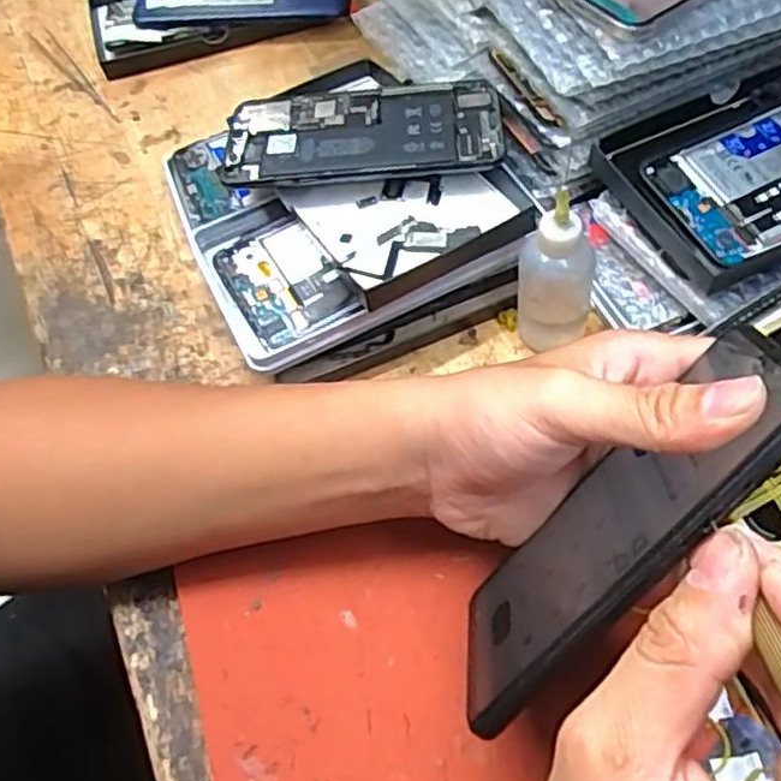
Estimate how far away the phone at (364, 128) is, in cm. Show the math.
Edges: (225, 146), (502, 122)
Real size across the view ≈ 16.0 cm
Apparent size = sqrt((502 - 225)^2 + (146 - 122)^2) = 278 px
Focal length ≈ 740 px
Depth = focal length * real size / apparent size = 740 * 16.0 / 278 = 42.6 cm
